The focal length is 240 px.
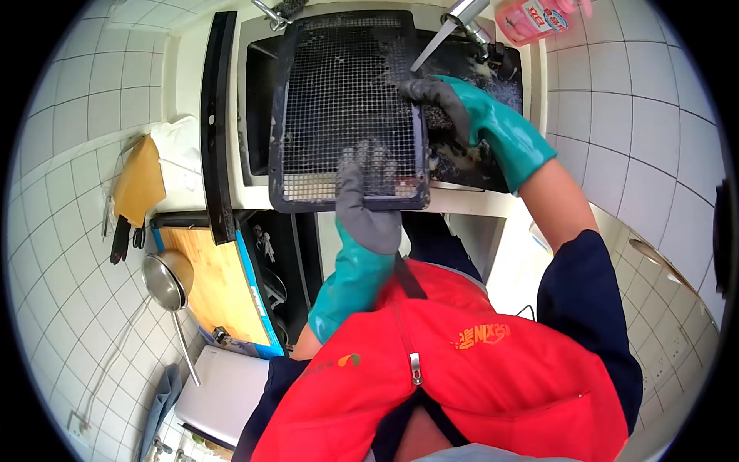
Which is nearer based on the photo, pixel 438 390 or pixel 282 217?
pixel 438 390

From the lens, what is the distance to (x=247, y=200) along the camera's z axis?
1.778ft

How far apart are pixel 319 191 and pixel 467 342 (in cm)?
30.1

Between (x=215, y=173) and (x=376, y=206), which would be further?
(x=215, y=173)

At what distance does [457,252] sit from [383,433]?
25.26 inches

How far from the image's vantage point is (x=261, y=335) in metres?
0.70

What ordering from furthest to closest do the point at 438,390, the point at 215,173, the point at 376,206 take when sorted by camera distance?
1. the point at 215,173
2. the point at 376,206
3. the point at 438,390

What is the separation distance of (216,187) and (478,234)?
0.88 m

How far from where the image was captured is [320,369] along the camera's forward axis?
220 millimetres

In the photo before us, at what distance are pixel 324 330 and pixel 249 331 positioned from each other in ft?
1.70

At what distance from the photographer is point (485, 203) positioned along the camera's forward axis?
522mm

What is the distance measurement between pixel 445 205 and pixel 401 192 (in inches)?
8.60

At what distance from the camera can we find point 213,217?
0.47 metres

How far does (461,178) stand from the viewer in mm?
439

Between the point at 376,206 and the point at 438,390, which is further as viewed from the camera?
the point at 376,206

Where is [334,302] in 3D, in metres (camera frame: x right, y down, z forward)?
(-0.054, 0.095, 0.344)

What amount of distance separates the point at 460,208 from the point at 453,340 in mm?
382

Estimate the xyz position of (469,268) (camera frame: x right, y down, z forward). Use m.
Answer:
(0.273, 0.081, 0.610)

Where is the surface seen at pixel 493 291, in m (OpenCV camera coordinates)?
(0.394, 0.166, 0.673)

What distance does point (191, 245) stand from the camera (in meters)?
0.54

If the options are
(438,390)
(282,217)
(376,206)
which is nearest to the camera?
(438,390)

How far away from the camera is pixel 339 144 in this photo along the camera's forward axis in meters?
0.36

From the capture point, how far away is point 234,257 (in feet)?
1.81
